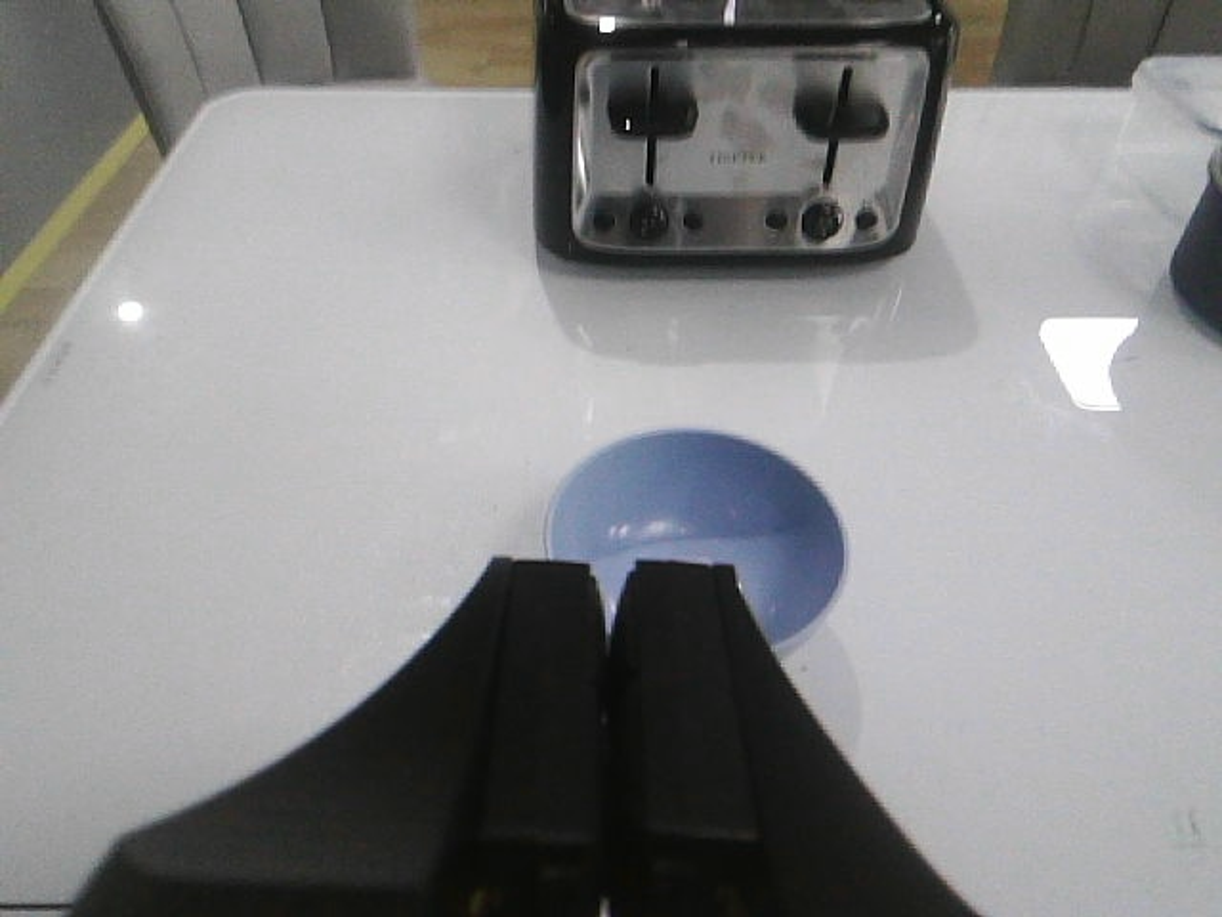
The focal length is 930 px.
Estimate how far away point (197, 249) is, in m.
0.67
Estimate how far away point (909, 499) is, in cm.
50.5
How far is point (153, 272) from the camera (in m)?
0.65
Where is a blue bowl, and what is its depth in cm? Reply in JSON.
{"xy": [669, 495], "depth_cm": 47.6}
